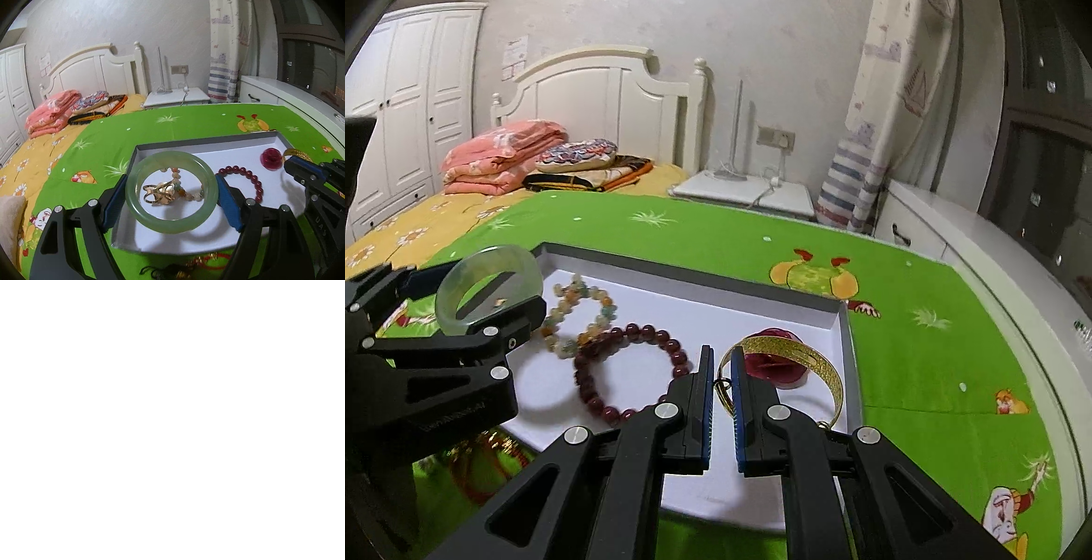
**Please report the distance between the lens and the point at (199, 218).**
approx. 7.9 centimetres

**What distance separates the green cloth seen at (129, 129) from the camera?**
approx. 34.8 centimetres

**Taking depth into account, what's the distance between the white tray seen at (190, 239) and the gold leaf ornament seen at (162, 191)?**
approx. 6.7 centimetres

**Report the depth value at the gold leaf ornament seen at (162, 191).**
approx. 14.9 centimetres

